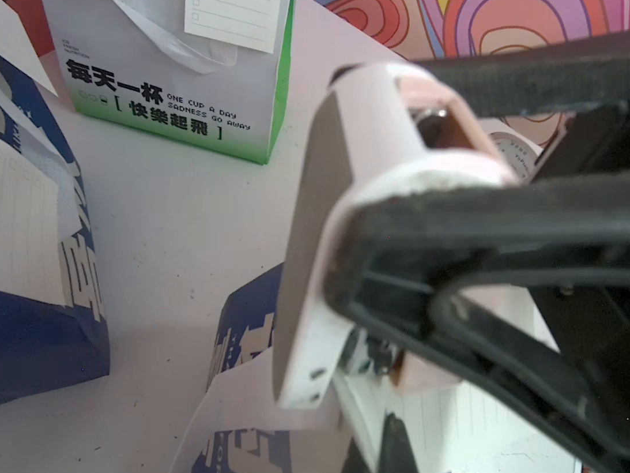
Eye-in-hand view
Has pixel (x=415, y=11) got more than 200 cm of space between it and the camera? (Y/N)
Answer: N
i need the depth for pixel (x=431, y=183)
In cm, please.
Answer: roughly 4.7 cm
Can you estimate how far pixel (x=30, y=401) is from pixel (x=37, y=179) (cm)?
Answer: roughly 17.8 cm
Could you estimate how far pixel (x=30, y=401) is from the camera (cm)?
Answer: roughly 32.7 cm
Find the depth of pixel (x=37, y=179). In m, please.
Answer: roughly 0.238 m
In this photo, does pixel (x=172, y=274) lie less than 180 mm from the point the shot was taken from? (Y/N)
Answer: N
